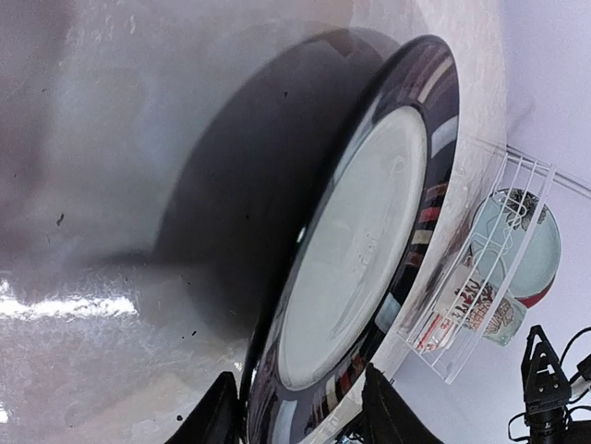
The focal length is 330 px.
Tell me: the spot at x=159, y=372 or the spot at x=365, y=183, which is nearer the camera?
The spot at x=159, y=372
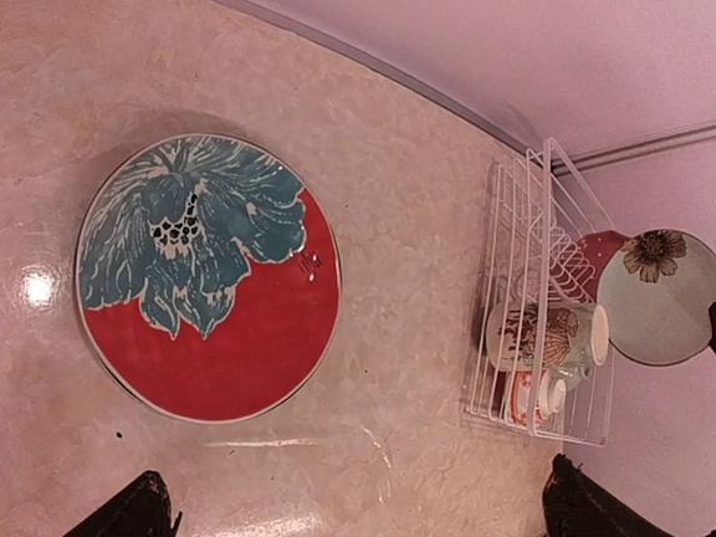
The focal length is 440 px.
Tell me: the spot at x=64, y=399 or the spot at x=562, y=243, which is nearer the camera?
The spot at x=64, y=399
